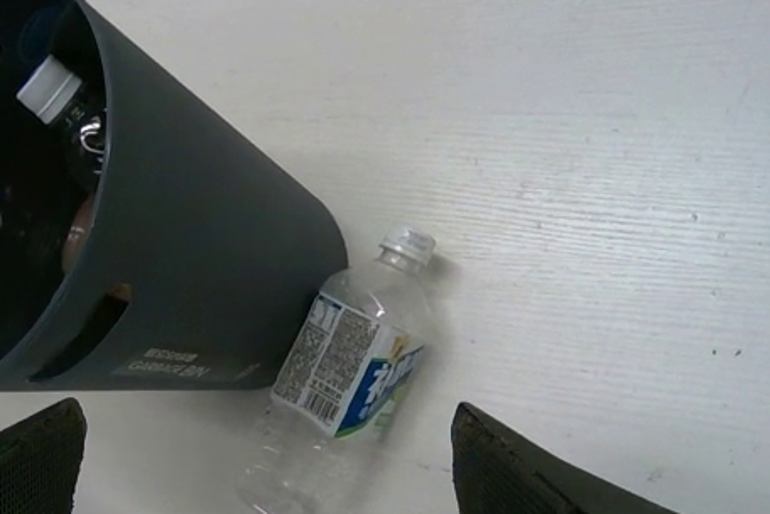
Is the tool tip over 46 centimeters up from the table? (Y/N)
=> N.
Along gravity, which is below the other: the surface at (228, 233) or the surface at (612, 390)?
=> surface at (612, 390)
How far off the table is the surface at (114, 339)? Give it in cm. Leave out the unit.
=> 20.2
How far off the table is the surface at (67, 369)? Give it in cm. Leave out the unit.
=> 21.3
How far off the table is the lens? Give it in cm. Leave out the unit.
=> 41.2
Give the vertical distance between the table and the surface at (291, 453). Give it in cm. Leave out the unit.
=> 6.2
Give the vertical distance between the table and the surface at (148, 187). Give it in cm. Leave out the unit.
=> 22.2
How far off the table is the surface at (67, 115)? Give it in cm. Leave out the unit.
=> 18.0
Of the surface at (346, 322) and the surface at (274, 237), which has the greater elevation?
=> surface at (274, 237)
